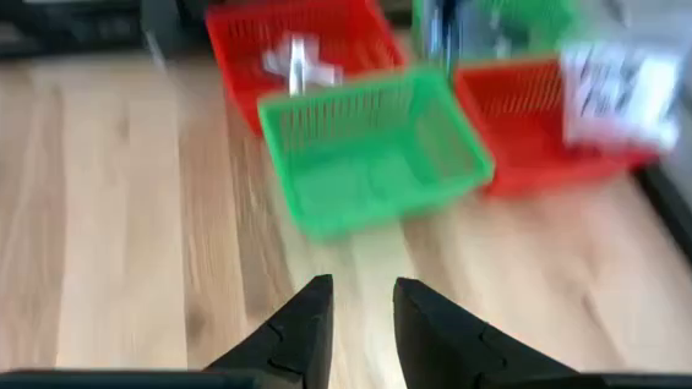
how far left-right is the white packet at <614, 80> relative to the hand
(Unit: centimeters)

Right 21.4 centimeters.

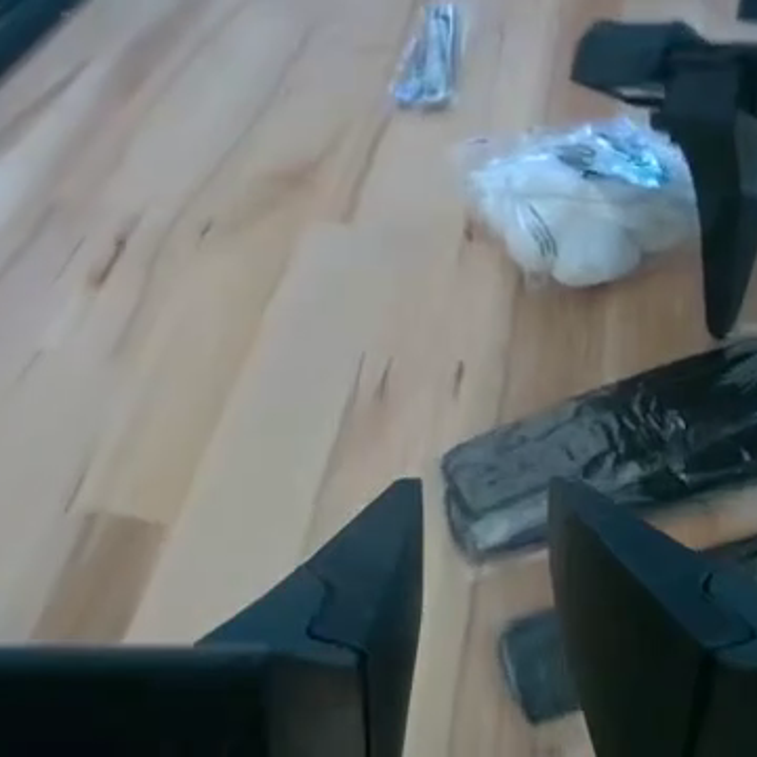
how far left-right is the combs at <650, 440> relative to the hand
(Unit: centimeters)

Right 5.9 centimeters.

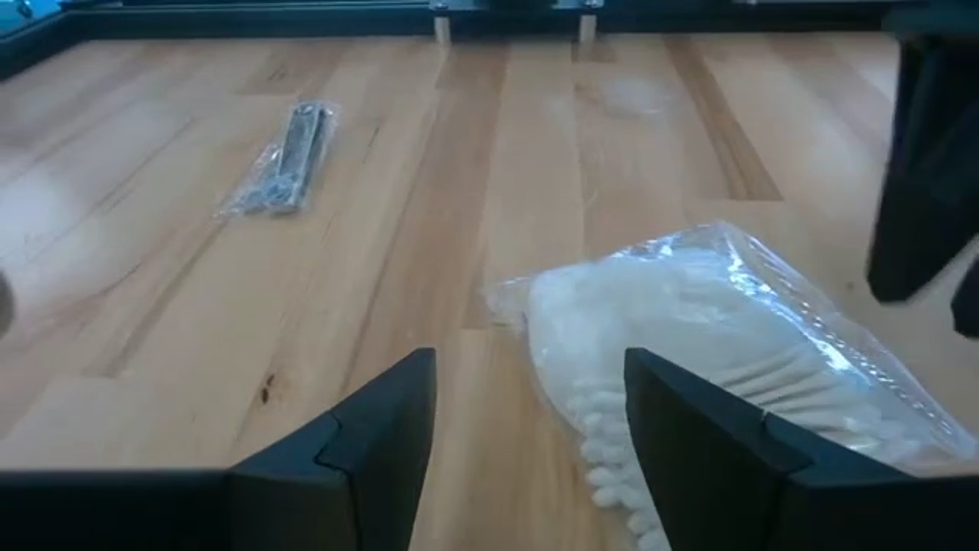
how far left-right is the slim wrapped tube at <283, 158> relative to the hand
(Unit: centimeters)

Left 11.6 centimeters.

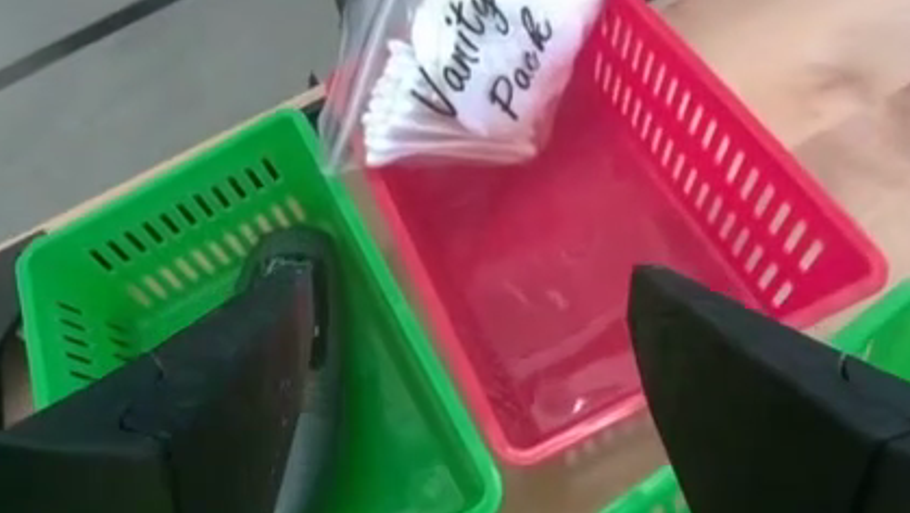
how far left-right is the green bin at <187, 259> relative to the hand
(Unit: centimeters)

Left 10.0 centimeters.

